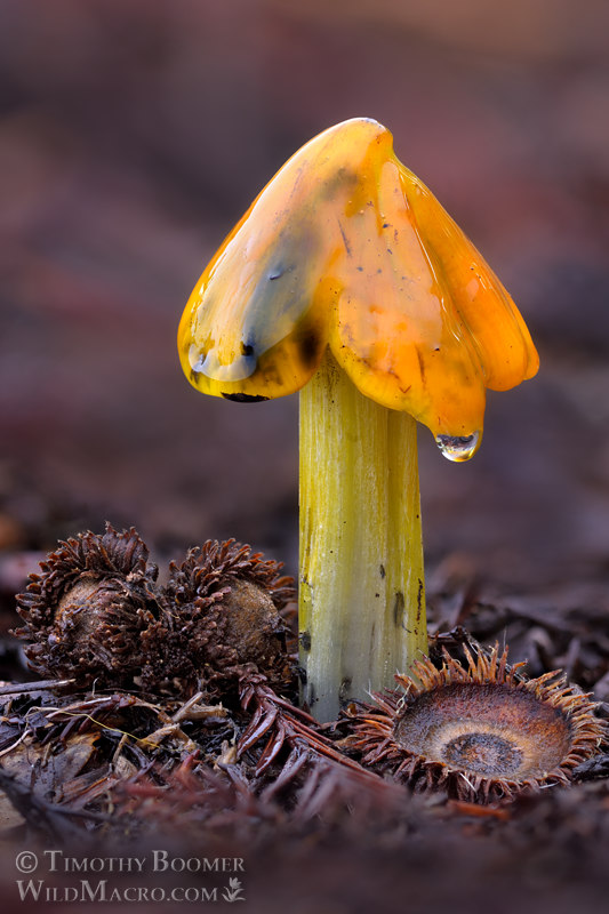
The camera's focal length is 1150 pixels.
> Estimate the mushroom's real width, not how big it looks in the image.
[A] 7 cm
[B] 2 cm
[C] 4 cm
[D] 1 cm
C
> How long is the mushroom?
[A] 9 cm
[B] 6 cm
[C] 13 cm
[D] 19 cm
B
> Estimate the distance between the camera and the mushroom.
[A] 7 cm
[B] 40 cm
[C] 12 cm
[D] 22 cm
C
